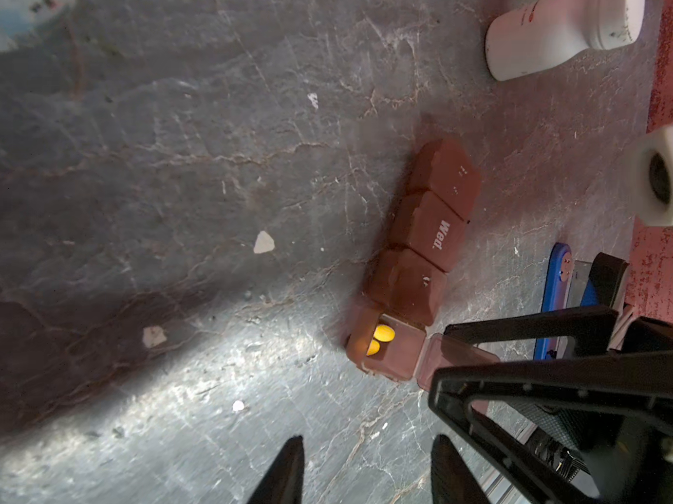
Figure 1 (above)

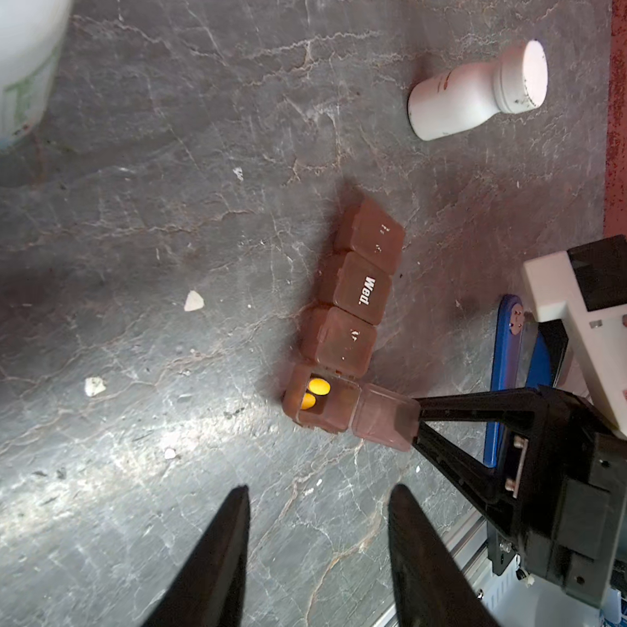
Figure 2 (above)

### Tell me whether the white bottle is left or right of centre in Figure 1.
Right

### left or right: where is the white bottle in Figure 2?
Right

